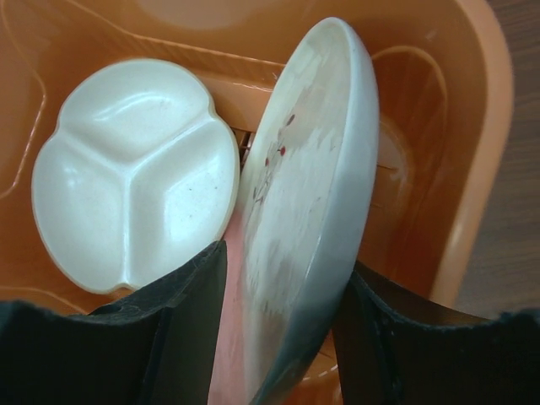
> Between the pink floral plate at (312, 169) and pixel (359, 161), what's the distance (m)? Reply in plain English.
Measured point to point, the pink floral plate at (312, 169) and pixel (359, 161) are 0.027 meters apart.
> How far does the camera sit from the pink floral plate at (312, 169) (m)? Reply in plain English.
The distance between the lens and the pink floral plate at (312, 169) is 0.119 meters.
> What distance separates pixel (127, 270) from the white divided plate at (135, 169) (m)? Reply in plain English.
The vector from pixel (127, 270) to the white divided plate at (135, 169) has a length of 0.088 meters.
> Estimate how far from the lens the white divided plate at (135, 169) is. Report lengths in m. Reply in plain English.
The white divided plate at (135, 169) lies at roughly 0.291 meters from the camera.
